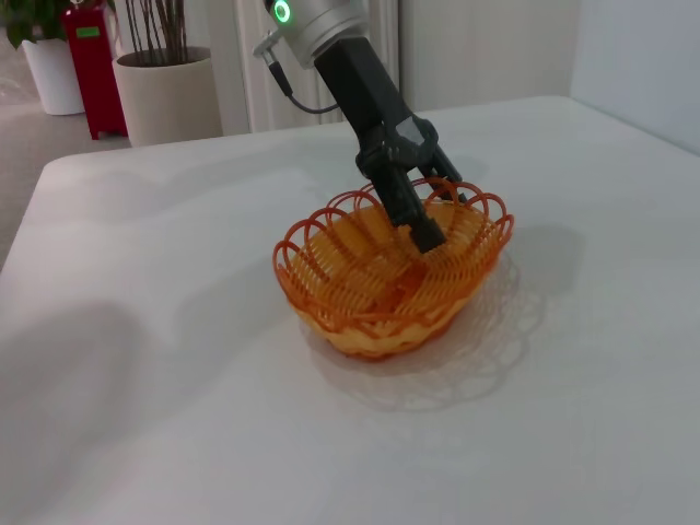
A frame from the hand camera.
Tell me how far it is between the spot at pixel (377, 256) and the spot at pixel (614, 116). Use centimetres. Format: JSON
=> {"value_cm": 41.1}
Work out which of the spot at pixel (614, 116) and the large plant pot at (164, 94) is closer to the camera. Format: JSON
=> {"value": "spot at pixel (614, 116)"}
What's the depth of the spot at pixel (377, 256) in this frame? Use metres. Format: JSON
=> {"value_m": 0.434}
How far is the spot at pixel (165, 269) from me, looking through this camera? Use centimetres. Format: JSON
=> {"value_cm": 46.6}
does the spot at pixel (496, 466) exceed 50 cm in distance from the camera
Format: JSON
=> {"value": false}
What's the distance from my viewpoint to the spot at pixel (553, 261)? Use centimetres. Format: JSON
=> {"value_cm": 44.6}
